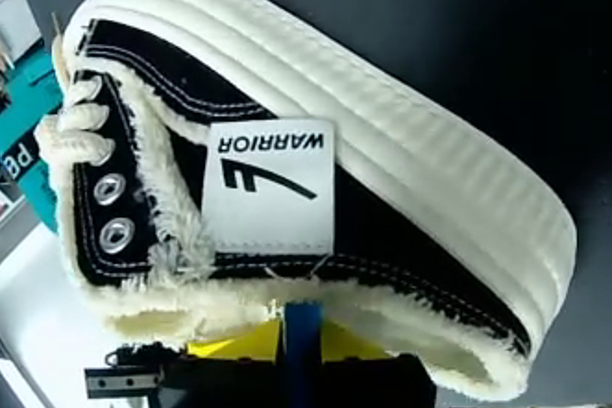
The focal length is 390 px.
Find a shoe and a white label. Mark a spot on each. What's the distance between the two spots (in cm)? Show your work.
Shoe: at (440, 253), depth ~ 8.3 cm
White label: at (269, 204), depth ~ 9.3 cm
Gap across the image ~ 4.1 cm
Depth gap = 9.3 - 8.3 = 1.0 cm
Total distance = sqrt(gap across the image**2 + depth gap**2) = sqrt(4.1**2 + 1.0**2) = 4.2 cm
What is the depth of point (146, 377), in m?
0.180
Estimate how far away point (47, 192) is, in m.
0.395
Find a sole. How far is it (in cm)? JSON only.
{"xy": [448, 180], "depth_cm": 8.9}
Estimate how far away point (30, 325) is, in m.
2.615
